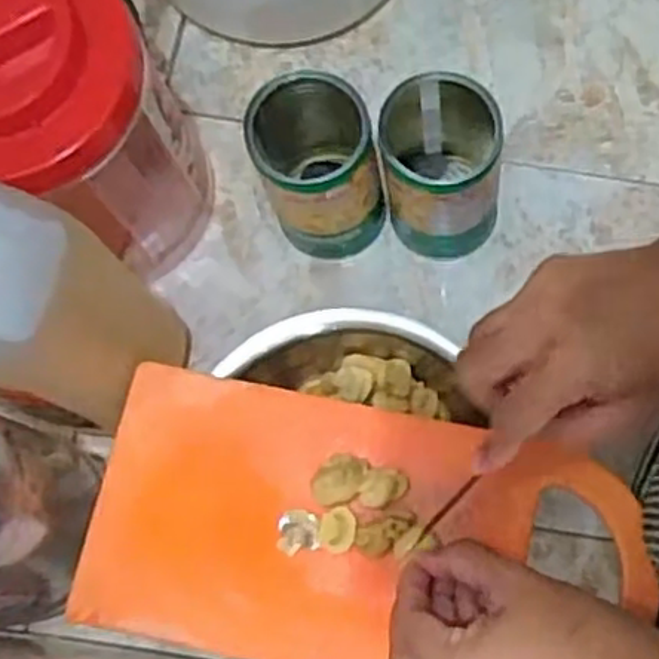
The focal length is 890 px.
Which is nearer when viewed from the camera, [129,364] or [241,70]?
[129,364]

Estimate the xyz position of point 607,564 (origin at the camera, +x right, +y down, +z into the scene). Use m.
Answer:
(0.176, 0.149, 0.537)

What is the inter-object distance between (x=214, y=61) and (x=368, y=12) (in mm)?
115

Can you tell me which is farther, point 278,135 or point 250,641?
point 278,135

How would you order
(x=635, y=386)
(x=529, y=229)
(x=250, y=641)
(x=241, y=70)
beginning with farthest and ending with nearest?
(x=241, y=70) > (x=529, y=229) > (x=250, y=641) > (x=635, y=386)

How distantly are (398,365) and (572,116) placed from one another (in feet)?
0.77

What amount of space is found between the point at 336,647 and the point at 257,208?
12.15 inches

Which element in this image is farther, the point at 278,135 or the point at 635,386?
the point at 278,135

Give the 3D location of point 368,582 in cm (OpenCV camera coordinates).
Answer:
(2.2, 13.5, 46.7)

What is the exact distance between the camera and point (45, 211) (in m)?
0.45

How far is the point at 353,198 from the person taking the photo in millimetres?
554

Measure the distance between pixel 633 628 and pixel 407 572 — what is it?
0.12 metres

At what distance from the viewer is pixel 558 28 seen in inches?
25.57

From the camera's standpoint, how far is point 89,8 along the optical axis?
511 mm

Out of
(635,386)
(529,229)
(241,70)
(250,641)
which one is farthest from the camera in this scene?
(241,70)

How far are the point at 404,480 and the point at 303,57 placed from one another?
34.0 cm

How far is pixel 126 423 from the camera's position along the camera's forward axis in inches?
19.87

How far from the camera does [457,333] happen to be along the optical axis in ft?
1.93

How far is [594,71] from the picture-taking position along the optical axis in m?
0.64

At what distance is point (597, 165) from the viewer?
2.017 ft

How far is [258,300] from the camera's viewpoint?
616 mm

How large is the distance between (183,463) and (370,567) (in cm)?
11.5

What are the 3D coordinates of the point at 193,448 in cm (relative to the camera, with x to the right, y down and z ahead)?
(-7.1, 6.6, 49.6)
